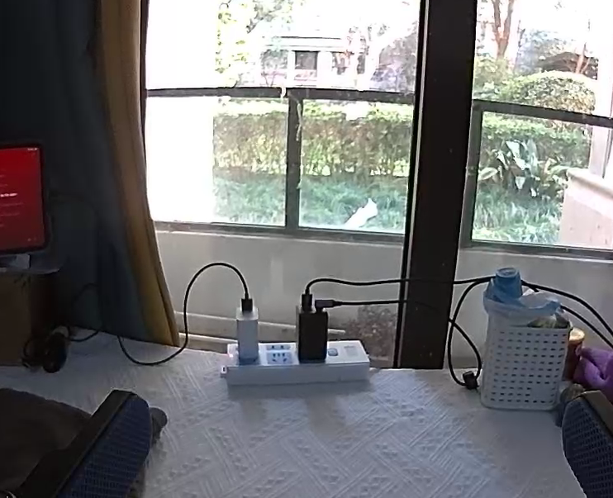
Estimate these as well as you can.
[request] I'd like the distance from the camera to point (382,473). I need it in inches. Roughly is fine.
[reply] 19 inches
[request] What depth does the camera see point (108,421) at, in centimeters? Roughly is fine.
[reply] 9 centimeters
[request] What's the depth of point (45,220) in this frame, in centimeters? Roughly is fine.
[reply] 65 centimeters
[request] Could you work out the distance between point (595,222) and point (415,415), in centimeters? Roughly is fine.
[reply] 195 centimeters
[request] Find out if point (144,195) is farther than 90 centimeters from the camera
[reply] Nope
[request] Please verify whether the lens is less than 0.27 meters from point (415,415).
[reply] Nope
